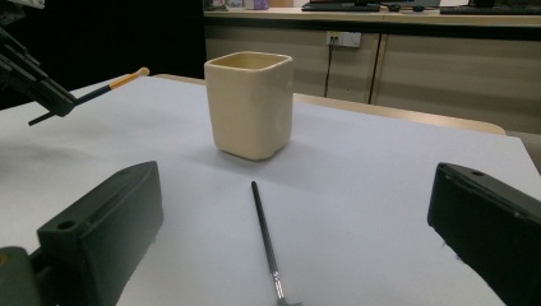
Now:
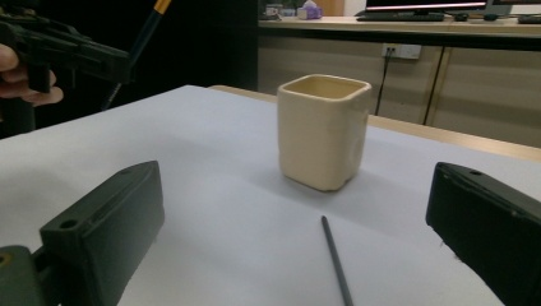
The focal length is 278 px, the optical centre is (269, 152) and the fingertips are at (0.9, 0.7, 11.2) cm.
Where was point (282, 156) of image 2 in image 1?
[214, 130]
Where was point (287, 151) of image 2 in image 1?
[218, 124]
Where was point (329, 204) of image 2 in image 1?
[260, 171]
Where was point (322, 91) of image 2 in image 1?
[247, 65]
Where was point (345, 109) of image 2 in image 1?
[266, 78]
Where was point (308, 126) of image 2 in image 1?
[234, 98]
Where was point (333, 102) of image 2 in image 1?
[254, 72]
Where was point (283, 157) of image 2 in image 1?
[216, 131]
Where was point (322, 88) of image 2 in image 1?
[248, 63]
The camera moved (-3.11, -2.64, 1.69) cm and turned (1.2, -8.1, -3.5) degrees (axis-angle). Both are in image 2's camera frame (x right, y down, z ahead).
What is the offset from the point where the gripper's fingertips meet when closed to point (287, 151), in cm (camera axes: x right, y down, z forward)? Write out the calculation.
In image 1: (218, 124)
Lens distortion: small
Without the rotation = (218, 124) rotated by (-1.2, 8.1, 3.5) degrees = (259, 128)
Parallax in x = 259 − 287 = -28 px
Pixels from centre = 259 − 269 = -10 px
Depth = (focal length × move right − pixels from centre × move ahead) ÷ parallax = (278 × (-3.11) − (-10) × 1.69) ÷ (-28) = (-864.58 − (-16.9)) ÷ (-28) = -847.68 ÷ (-28) = 30.3 cm
Right of the camera = (x − centre x) × depth ÷ focal length = (287 − 269) × 30.3 ÷ 278 = 2.0 cm
Down from the camera = (y − centre y) × depth ÷ focal length = (151 − 152) × 30.3 ÷ 278 = -0.1 cm
From the fingertips = (right, down, depth) − fingertips = (2.0, -0.1, 30.3) − (0.9, 0.7, 11.2) = (1.1, -0.8, 19.1) cm
If I closed now, would that point be between the fingertips? no
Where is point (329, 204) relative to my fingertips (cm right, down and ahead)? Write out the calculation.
In image 1: (260, 171)
Lens distortion: small
Without the rotation = (260, 171) rotated by (-1.2, 8.1, 3.5) degrees = (298, 178)
Parallax in x = 298 − 329 = -31 px
Pixels from centre = 298 − 269 = 29 px
Depth = (focal length × move right − pixels from centre × move ahead) ÷ parallax = (278 × (-3.11) − 29 × 1.69) ÷ (-31) = (-864.58 − 49.01) ÷ (-31) = -913.59 ÷ (-31) = 29.5 cm
Right of the camera = (x − centre x) × depth ÷ focal length = (329 − 269) × 29.5 ÷ 278 = 6.4 cm
Down from the camera = (y − centre y) × depth ÷ focal length = (204 − 152) × 29.5 ÷ 278 = 5.5 cm
From the fingertips = (right, down, depth) − fingertips = (6.4, 5.5, 29.5) − (0.9, 0.7, 11.2) = (5.5, 4.8, 18.3) cm
If I closed now, would that point be between the fingertips? no
